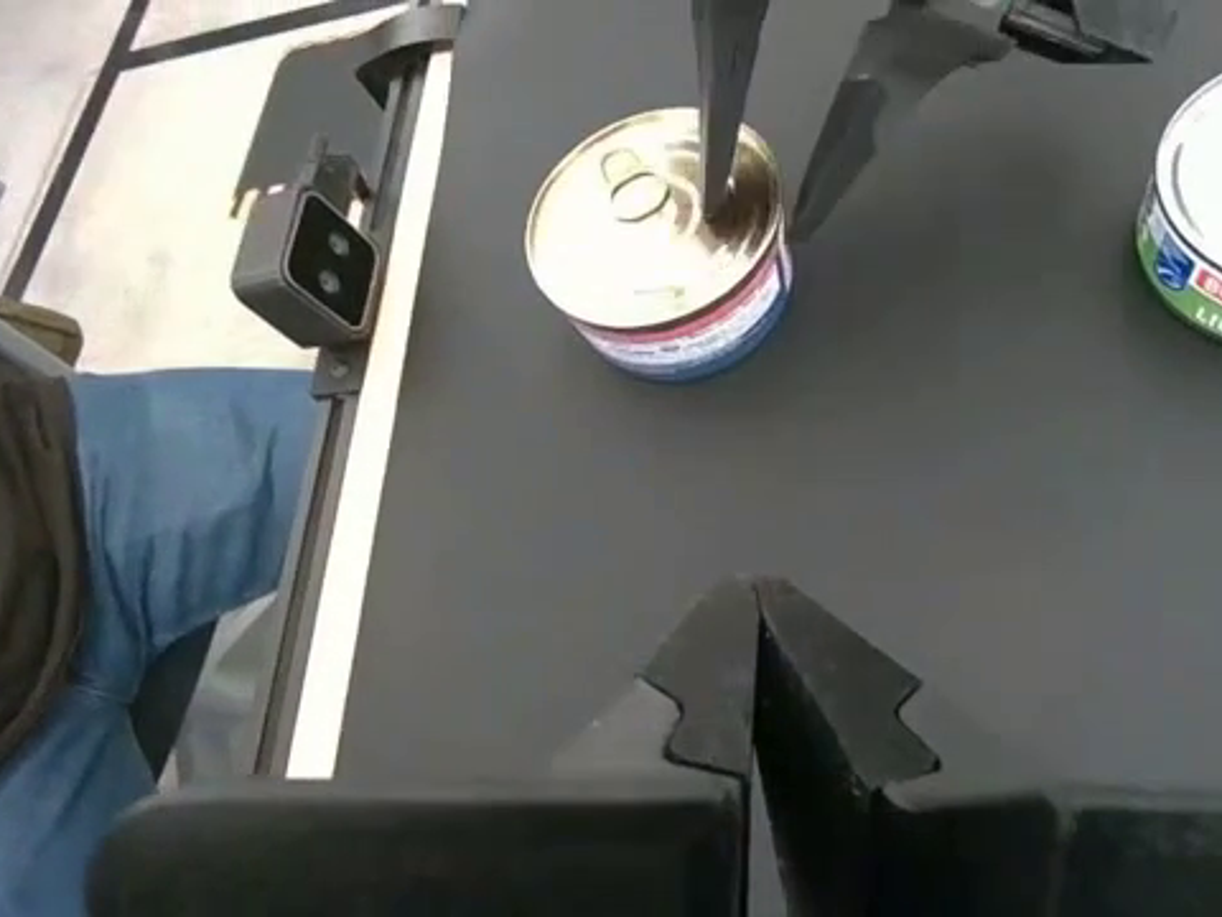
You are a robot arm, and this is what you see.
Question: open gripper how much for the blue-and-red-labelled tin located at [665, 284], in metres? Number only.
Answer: 0.082

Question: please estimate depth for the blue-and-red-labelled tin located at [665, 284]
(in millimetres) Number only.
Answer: 253

